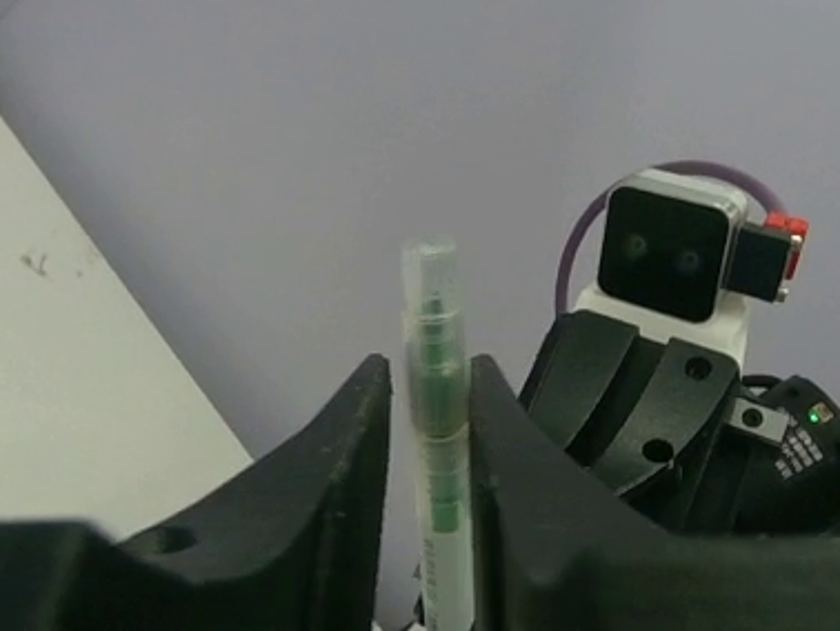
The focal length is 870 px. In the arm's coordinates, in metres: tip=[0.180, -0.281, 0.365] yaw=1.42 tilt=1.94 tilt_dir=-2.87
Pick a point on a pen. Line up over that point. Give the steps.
Pen: at (434, 403)
Where the gripper would land: below the picture
Gap right in the picture: about -0.004 m
Gap up in the picture: about -0.010 m (measured parallel to the ground, though from here the point appears above the landing spot)
Picture right, in the arm's axes = (cos(yaw), sin(yaw)) = (cos(1.42), sin(1.42)) = (0.150, 0.989)
Picture up, in the arm's axes = (-sin(yaw), cos(yaw)) = (-0.989, 0.150)
Move = gap right * picture right + gap up * picture up = -0.004 * (0.150, 0.989) + (-0.010) * (-0.989, 0.150) = (0.009, -0.005) m
Goal = tip + move = (0.180, -0.281) + (0.009, -0.005) = (0.189, -0.286) m
Distance to move = sqrt(0.009^2 + (-0.005)^2) = 0.010 m
Lined up before moving (within 0.02 m)? 0.010 < 0.02, so yes
